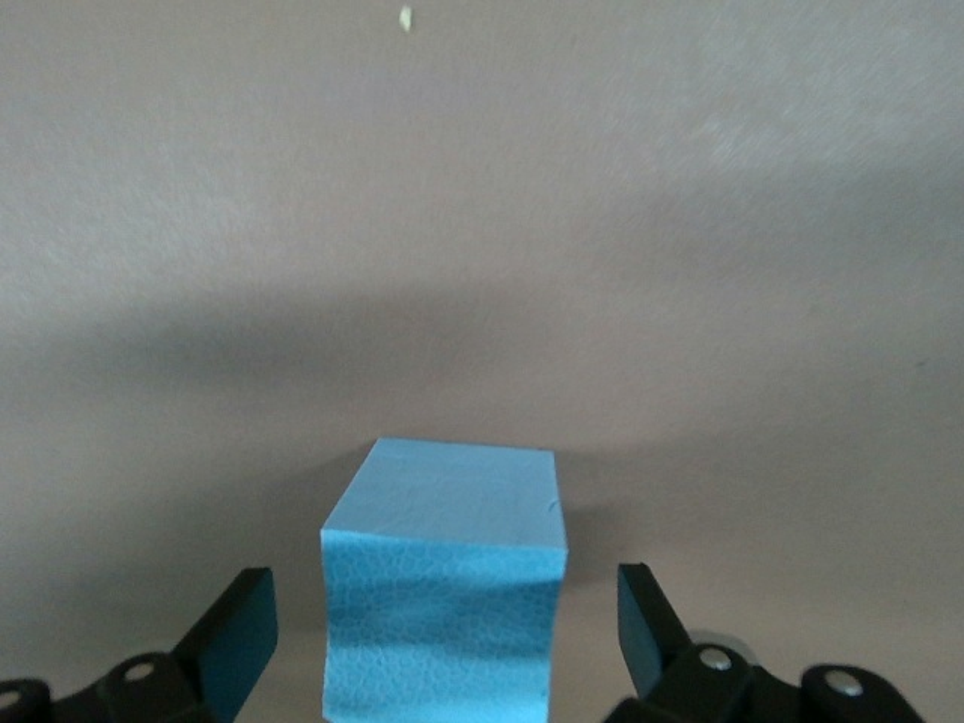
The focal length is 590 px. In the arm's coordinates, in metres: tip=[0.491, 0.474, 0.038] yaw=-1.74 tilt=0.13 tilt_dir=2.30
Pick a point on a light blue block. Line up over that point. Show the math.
Light blue block: pixel (443, 538)
Spot straight below the gripper: (447, 576)
Gap right in the picture ≈ 0.003 m
Gap up in the picture ≈ 0.023 m
Picture right, in the arm's axes = (cos(yaw), sin(yaw)) = (cos(-1.74), sin(-1.74)) = (-0.168, -0.986)
Picture up, in the arm's axes = (-sin(yaw), cos(yaw)) = (0.986, -0.168)
Move = gap right × picture right + gap up × picture up = 0.003 × (-0.168, -0.986) + 0.023 × (0.986, -0.168) = (0.022, -0.007) m
Goal = tip + move = (0.491, 0.474) + (0.022, -0.007) = (0.513, 0.467) m
Distance to move = √(0.022² + (-0.007)²) = 0.023 m
Lined up before the move (within 0.02 m)? 0.023 ≥ 0.02, so no
